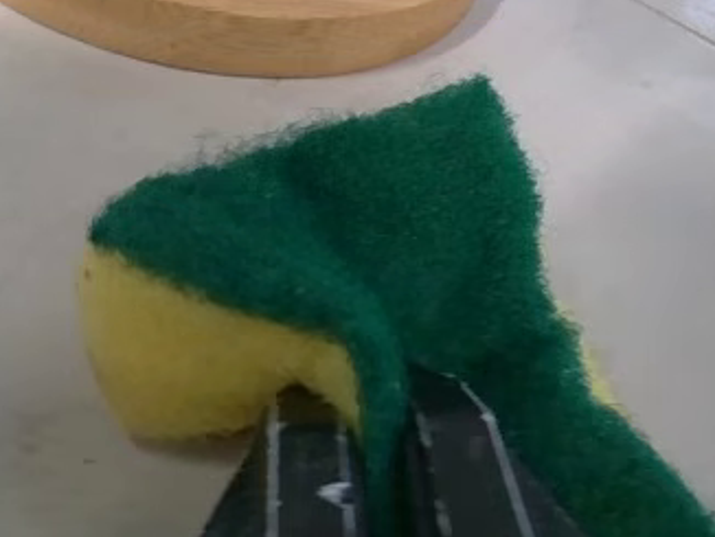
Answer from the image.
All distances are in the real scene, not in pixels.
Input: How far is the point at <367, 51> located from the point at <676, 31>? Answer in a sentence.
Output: The distance of the point at <367, 51> from the point at <676, 31> is about 8.6cm.
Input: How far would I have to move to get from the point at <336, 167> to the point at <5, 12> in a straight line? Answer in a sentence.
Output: The distance from the point at <336, 167> to the point at <5, 12> is 8.4cm.
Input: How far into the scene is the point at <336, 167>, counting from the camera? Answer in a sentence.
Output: In camera coordinates, the point at <336, 167> has a depth of 9.8cm.
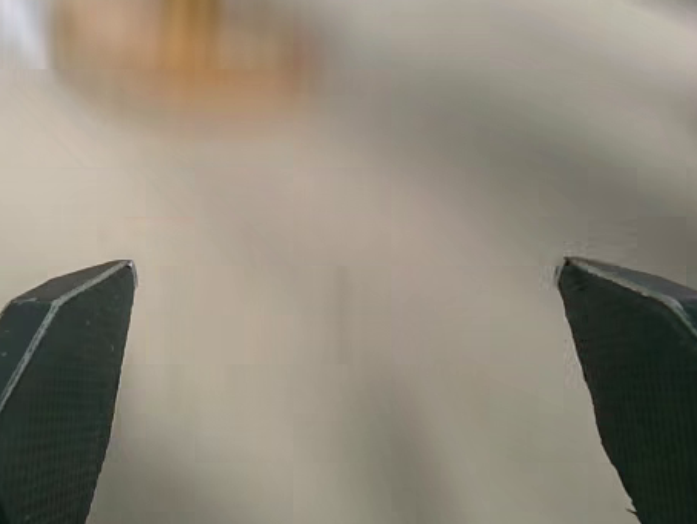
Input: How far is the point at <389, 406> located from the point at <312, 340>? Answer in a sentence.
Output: The distance of the point at <389, 406> from the point at <312, 340> is about 2.6cm.
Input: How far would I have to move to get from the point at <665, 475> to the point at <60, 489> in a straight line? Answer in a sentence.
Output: The distance from the point at <665, 475> to the point at <60, 489> is 7.1cm.
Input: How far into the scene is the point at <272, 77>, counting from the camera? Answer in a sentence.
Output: In camera coordinates, the point at <272, 77> has a depth of 25.3cm.
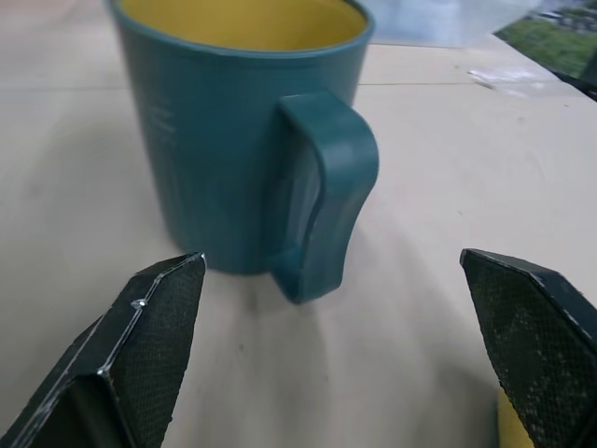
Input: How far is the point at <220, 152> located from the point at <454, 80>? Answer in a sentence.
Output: The distance of the point at <220, 152> from the point at <454, 80> is about 30.0cm.
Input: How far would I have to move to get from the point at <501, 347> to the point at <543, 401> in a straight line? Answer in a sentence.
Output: The distance from the point at <501, 347> to the point at <543, 401> is 1.4cm.
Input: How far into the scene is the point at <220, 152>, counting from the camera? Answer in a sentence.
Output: In camera coordinates, the point at <220, 152> has a depth of 10.8cm.
